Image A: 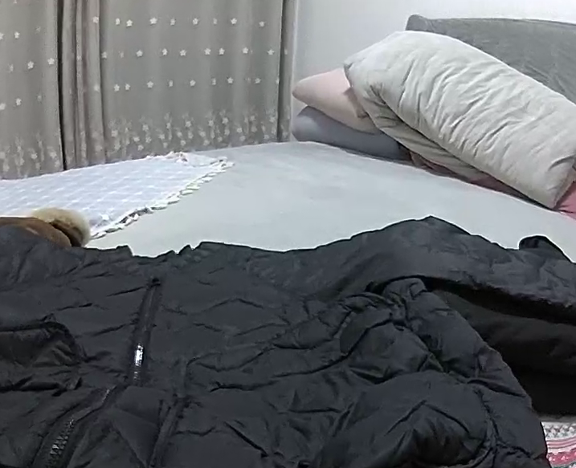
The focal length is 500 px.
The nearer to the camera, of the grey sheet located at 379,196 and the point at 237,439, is the point at 237,439.
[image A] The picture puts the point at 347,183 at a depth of one hundred thirty-six centimetres.
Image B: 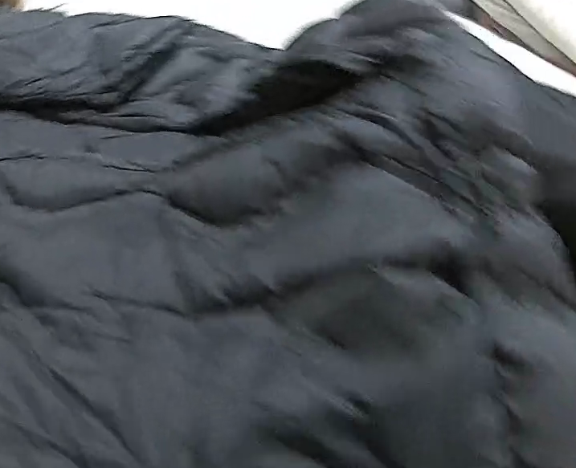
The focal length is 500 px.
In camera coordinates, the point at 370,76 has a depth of twenty-three centimetres.
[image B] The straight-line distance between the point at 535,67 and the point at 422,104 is one hundred three centimetres.
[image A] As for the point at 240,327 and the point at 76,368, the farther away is the point at 240,327.
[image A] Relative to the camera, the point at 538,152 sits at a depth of one hundred thirty-seven centimetres.
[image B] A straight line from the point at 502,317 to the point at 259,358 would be eight centimetres long.
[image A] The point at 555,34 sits one hundred seventy-six centimetres from the camera.
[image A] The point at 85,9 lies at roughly two hundred twenty-five centimetres from the camera.
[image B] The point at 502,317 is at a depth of fourteen centimetres.
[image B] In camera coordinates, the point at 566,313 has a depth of fourteen centimetres.
